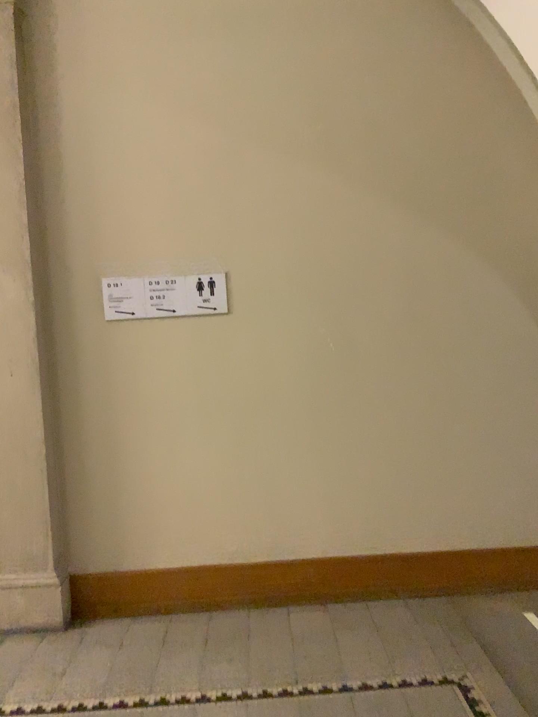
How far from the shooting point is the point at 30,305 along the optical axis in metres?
2.92

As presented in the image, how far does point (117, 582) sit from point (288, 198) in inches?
85.4

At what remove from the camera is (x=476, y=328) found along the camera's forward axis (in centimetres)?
307

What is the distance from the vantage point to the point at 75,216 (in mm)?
3029

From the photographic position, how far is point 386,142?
303 centimetres

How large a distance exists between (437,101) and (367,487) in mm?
2014

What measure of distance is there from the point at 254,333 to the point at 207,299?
0.98 ft

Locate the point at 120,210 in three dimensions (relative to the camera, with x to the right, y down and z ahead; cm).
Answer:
(-75, -72, 303)

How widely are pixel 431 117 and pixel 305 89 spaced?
657mm

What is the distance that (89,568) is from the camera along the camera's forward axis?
10.2 feet

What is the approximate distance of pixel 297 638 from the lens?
107 inches

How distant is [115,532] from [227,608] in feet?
2.31

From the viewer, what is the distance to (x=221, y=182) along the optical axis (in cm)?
303

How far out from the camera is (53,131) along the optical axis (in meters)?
3.01

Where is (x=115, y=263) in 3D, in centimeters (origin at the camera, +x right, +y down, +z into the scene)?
(-78, -45, 304)

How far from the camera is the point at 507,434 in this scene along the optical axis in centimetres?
309

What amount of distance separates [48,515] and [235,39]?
2.58 meters

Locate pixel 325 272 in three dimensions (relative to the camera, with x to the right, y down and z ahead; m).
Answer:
(0.29, -0.41, 3.06)
